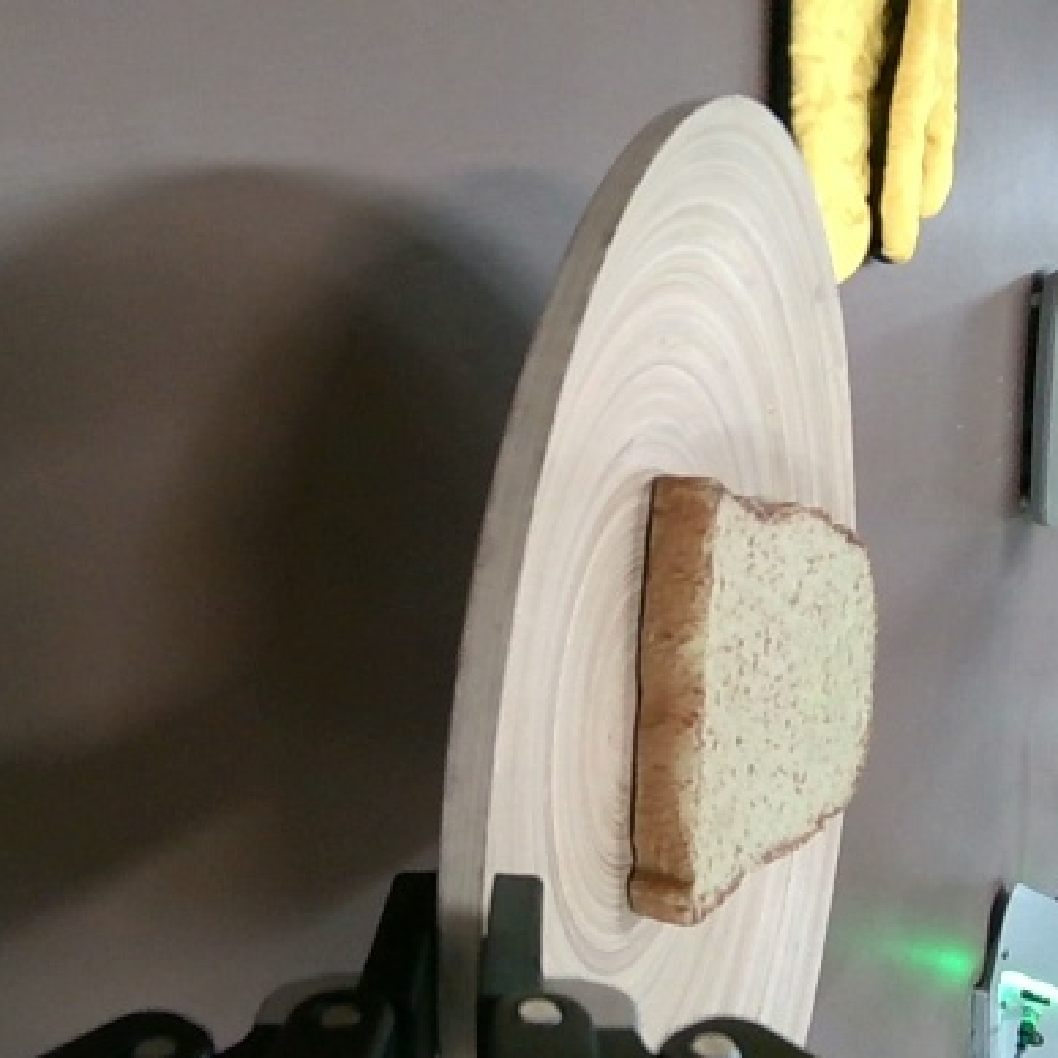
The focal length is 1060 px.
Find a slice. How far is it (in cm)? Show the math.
Position in the image: (759, 614)
Endpoints: (748, 871), (762, 503)
Span in pixels = √((762 - 748)² + (871 - 503)²) = 368 px
Real span ≈ 9.8 cm
Depth = focal length × real span / span in pixels = 1060 × 9.8 / 368 = 28.2 cm
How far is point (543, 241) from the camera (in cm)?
33.0
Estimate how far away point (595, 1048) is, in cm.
11.3
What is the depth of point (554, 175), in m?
0.33
